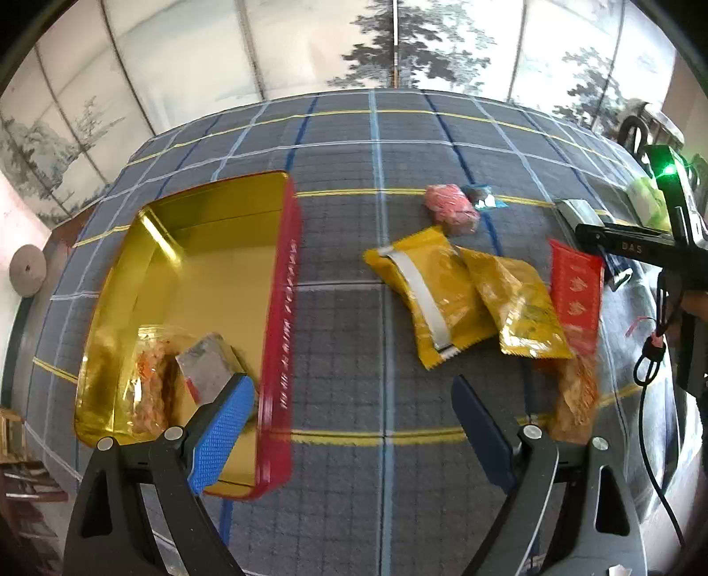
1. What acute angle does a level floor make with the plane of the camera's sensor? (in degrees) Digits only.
31
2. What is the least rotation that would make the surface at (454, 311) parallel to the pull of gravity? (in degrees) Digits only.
80
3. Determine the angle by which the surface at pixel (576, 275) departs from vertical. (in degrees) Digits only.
74
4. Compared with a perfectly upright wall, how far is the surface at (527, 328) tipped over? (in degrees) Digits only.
69
